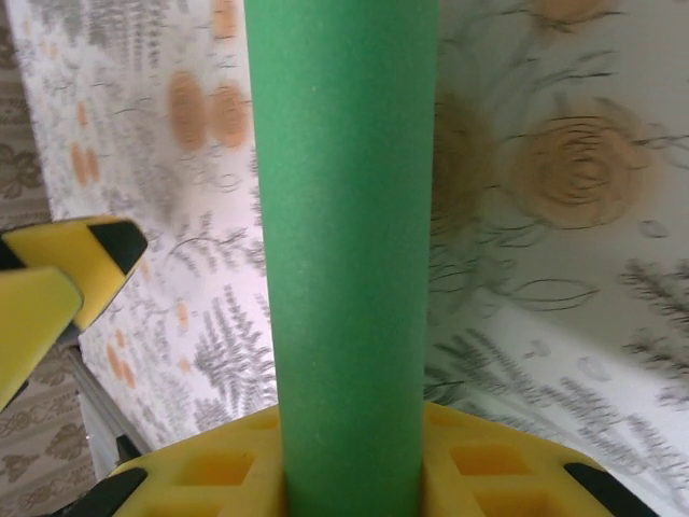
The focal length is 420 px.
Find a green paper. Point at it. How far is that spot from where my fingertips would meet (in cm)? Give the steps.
Where the fingertips would meet: pixel (353, 418), depth: about 9.3 cm
Green paper: pixel (342, 70), depth: about 4.5 cm
Ahead = object depth - fingertip depth = 4.5 - 9.3 = -4.8 cm
Right of the fingertips: about -0.2 cm
Down from the fingertips: about -5.6 cm
Distance = sqrt(ahead^2 + right^2 + down^2) = sqrt((-4.8)^2 + (-0.2)^2 + (-5.6)^2) = 7.4 cm
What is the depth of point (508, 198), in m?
0.109
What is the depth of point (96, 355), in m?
0.495
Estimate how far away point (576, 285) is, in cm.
10.2
